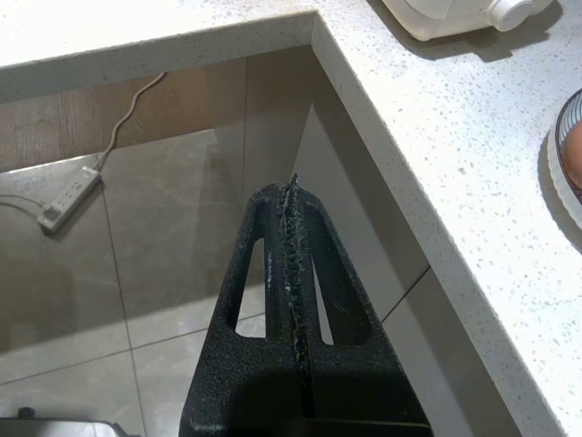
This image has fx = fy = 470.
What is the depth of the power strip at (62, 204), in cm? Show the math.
Actual size ≈ 21.7 cm
Endpoints: (43, 228), (93, 168)
Size in pixels = √((93 - 43)² + (228 - 168)²) = 78 px
Distance = focal length · actual size / size in pixels = 470 · 21.7 / 78 = 130.8 cm
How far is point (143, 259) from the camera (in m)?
1.20
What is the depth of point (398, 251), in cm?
42.0
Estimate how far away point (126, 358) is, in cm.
107.9
